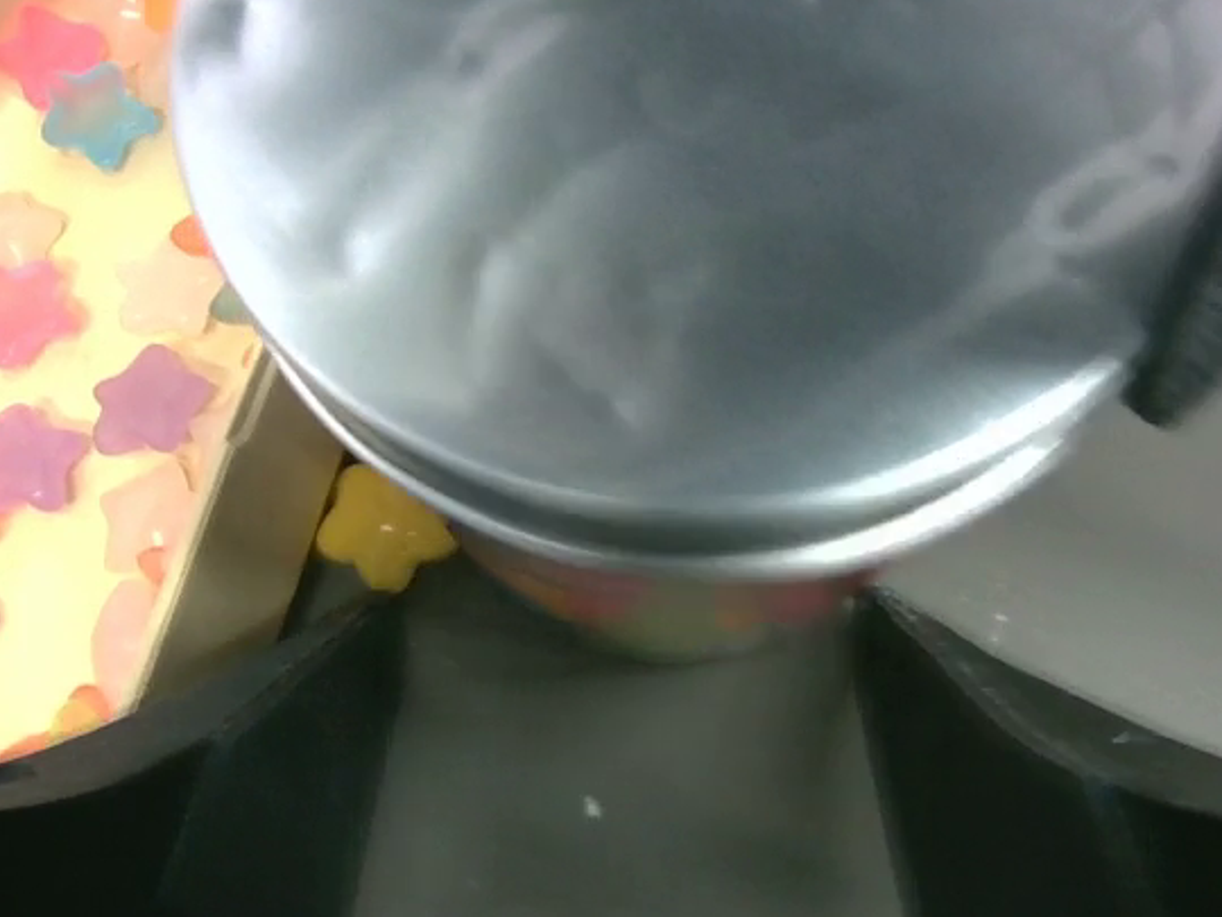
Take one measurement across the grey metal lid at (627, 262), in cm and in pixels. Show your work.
True size ≈ 6.7 cm
Edges: (222, 262), (1166, 262)
Size in pixels = 1166 - 222 = 944 px
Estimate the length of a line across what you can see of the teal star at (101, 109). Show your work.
True size ≈ 1.7 cm
Edges: (61, 148), (126, 87)
Size in pixels = sqrt((126 - 61)^2 + (148 - 87)^2) = 89 px
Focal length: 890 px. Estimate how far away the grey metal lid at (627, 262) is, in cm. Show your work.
Distance = focal length * true size / size in pixels = 890 * 6.7 / 944 = 6.3 cm
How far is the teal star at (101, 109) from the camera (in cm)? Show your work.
Distance = focal length * true size / size in pixels = 890 * 1.7 / 89 = 17.0 cm
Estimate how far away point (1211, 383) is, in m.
0.06
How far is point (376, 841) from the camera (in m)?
0.14
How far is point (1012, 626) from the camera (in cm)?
14.8
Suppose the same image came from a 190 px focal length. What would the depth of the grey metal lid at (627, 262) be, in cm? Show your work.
Distance = focal length * true size / size in pixels = 190 * 6.7 / 944 = 1.3 cm
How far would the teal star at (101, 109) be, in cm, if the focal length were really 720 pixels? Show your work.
Distance = focal length * true size / size in pixels = 720 * 1.7 / 89 = 13.8 cm
